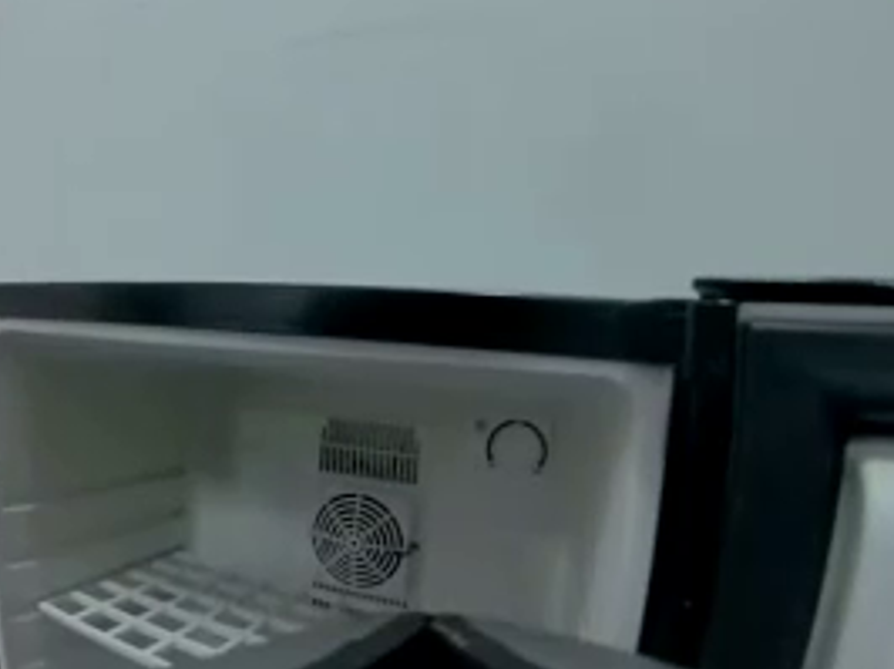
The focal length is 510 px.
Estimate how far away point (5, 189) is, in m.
0.74
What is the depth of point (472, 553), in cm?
38.6
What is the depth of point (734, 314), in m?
0.12
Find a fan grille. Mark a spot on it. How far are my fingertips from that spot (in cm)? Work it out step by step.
Where the fingertips would meet: pixel (400, 599), depth ≈ 10.7 cm
Fan grille: pixel (357, 542), depth ≈ 40.9 cm
Ahead = object depth − fingertip depth = 40.9 − 10.7 = 30.2 cm
Right of the fingertips ≈ -5.5 cm
Down from the fingertips ≈ 9.9 cm
Straight-line distance = √(ahead² + right² + down²) = √(30.2² + (-5.5)² + 9.9²) = 32.3 cm
